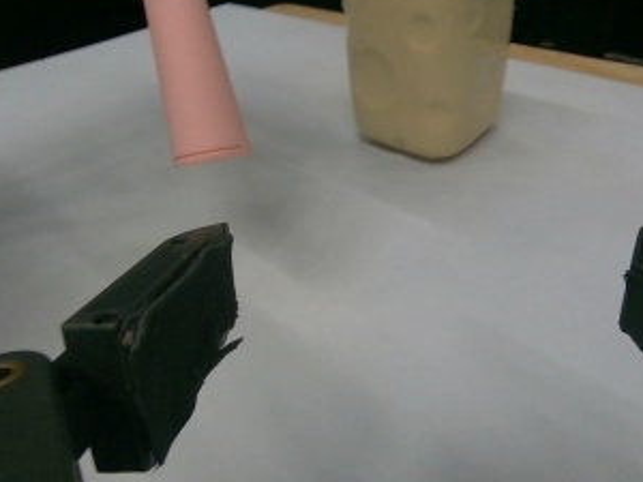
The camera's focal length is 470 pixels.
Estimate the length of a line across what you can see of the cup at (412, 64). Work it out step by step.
Real size ≈ 9.8 cm
Edge pixels: (348, 64), (504, 64)
Size in pixels = 504 - 348 = 156 px
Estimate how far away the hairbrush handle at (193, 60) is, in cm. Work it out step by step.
Real size ≈ 2.3 cm
Edge pixels: (158, 68), (221, 55)
Size in pixels = √((221 - 158)² + (68 - 55)²) = 64 px
Distance = focal length × real size / size in pixels = 470 × 2.3 / 64 = 16.9 cm
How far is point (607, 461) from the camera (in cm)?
15.4
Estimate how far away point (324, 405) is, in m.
0.17
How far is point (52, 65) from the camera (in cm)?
48.8
